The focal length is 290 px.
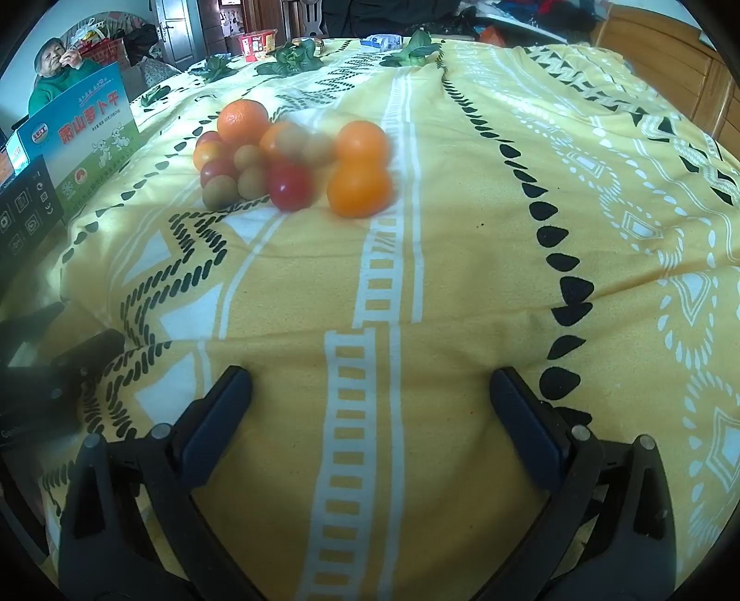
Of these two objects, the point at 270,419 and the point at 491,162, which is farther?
the point at 491,162

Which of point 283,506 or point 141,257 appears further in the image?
point 141,257

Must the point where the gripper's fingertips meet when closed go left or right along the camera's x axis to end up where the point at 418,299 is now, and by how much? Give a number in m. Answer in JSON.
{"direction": "right", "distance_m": 0.020}

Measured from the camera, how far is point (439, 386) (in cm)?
9.1

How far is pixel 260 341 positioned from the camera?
10.3 cm

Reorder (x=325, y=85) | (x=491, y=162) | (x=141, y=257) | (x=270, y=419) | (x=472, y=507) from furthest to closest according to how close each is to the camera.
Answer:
(x=325, y=85) > (x=491, y=162) > (x=141, y=257) > (x=270, y=419) > (x=472, y=507)

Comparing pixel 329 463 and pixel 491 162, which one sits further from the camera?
pixel 491 162

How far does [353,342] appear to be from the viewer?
0.326 ft

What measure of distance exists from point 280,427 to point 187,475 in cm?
3.7

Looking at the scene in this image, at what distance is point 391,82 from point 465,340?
0.384m

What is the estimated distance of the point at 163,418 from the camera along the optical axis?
0.085 metres

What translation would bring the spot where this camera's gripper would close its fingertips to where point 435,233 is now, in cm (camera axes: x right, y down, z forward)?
(3.3, -6.6, 0.3)

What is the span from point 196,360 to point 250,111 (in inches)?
7.08

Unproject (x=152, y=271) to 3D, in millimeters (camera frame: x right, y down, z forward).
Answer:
(-117, -12, 125)

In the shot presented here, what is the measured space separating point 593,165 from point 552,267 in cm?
17.4

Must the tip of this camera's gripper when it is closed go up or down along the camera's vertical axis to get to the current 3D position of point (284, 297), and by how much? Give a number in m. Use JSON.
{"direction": "up", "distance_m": 0.035}

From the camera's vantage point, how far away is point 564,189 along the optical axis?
0.476 ft

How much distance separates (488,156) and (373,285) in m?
0.131

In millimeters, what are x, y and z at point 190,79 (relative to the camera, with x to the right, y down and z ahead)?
(-552, -684, 580)

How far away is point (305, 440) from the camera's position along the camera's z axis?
83mm

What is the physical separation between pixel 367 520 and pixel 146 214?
223mm

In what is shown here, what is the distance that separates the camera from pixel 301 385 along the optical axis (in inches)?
3.69

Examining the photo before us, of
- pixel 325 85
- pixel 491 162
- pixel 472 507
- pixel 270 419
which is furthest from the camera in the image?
pixel 325 85

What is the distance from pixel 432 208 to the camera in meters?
0.144

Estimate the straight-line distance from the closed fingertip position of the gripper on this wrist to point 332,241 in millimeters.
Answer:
64

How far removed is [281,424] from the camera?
86mm

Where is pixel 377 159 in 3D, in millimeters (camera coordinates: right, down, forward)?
(8, -86, 167)
